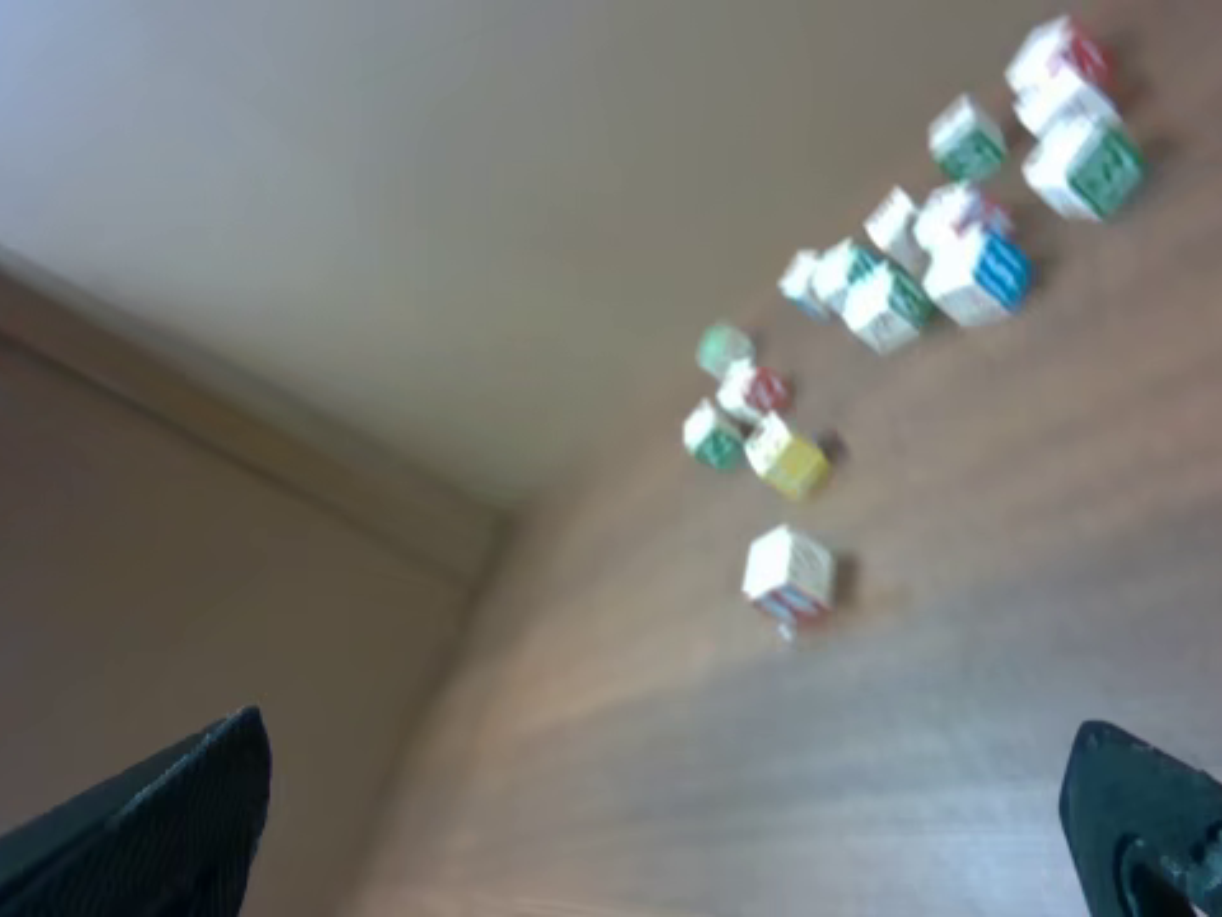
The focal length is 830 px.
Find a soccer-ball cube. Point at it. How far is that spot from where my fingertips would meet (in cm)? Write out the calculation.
Where the fingertips would meet: at (664, 760), depth ≈ 9.5 cm
Soccer-ball cube: at (790, 561), depth ≈ 38.5 cm
Ahead = object depth - fingertip depth = 38.5 - 9.5 = 29.0 cm
Right of the fingertips ≈ 5.8 cm
Down from the fingertips ≈ 1.4 cm
Distance = √(ahead² + right² + down²) = √(29.0² + 5.8² + 1.4²) = 29.6 cm
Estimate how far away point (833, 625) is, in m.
0.380
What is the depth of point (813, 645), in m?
0.387
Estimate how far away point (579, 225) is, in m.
0.728
